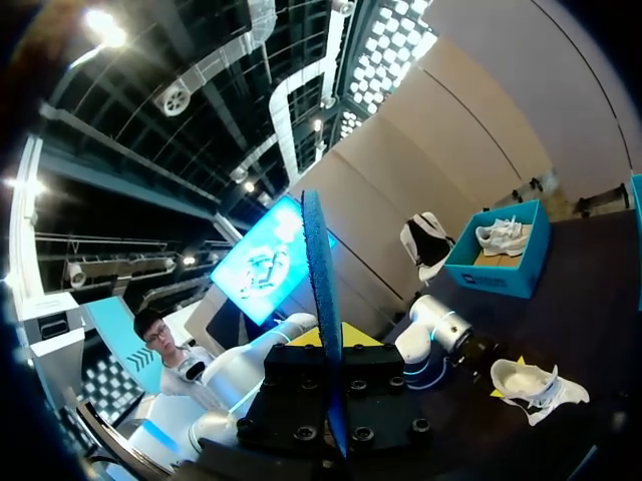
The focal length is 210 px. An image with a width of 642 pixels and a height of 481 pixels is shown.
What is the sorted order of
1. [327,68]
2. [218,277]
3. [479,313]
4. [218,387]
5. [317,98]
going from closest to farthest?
[218,387]
[479,313]
[218,277]
[327,68]
[317,98]

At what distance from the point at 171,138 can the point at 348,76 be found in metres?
4.969

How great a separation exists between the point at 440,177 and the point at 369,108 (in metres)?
4.443

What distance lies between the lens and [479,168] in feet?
6.213

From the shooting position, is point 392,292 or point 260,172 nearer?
point 392,292

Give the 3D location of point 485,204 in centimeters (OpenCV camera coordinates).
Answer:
(189.4, -52.8, 215.5)

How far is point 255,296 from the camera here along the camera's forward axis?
1736mm

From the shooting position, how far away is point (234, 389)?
0.912 ft

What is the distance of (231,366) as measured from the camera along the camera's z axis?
0.989 ft

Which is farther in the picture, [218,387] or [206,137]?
[206,137]

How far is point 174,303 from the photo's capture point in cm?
552.9

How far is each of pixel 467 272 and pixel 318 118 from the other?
6593mm

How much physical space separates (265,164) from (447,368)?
692.7 centimetres

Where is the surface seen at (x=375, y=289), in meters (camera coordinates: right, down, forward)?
(0.421, 0.446, 2.157)

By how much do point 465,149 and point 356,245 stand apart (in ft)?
5.431

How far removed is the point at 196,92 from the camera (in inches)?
107.56

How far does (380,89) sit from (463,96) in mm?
4192

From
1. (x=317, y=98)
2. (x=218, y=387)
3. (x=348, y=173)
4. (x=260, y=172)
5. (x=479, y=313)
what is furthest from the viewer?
(x=260, y=172)

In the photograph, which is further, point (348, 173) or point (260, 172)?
point (260, 172)

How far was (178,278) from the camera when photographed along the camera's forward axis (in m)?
5.775

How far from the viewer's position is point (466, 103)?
4.782ft

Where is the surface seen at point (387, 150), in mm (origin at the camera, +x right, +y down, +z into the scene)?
(580, -1063, 2127)

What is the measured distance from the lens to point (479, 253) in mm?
783
